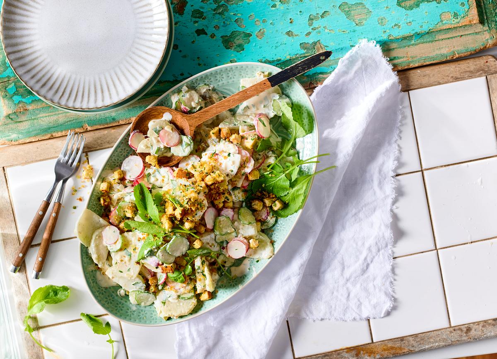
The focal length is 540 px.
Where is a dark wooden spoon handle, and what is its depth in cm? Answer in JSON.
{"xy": [258, 87], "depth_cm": 65.5}
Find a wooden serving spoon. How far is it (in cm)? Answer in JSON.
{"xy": [220, 106], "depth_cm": 66.4}
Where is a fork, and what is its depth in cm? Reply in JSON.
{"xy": [63, 176], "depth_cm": 70.4}
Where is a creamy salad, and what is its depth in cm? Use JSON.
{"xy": [198, 199], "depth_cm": 62.7}
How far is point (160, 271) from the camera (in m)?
0.656
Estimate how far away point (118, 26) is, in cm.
67.3
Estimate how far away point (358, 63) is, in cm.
70.8
